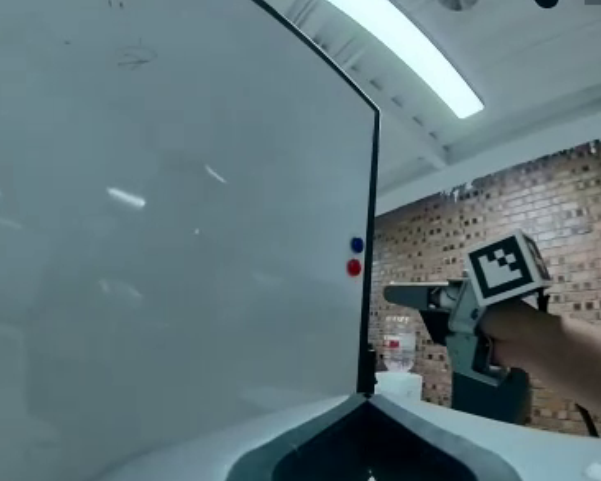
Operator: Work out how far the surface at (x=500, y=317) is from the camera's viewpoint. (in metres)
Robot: 0.188 metres
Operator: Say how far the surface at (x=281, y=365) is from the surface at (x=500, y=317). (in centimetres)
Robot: 27.2 centimetres
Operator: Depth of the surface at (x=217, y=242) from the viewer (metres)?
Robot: 0.293 metres
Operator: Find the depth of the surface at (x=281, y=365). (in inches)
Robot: 12.1 inches
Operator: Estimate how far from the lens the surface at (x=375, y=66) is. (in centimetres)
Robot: 156.7 centimetres
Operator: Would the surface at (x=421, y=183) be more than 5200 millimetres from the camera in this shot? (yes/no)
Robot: no
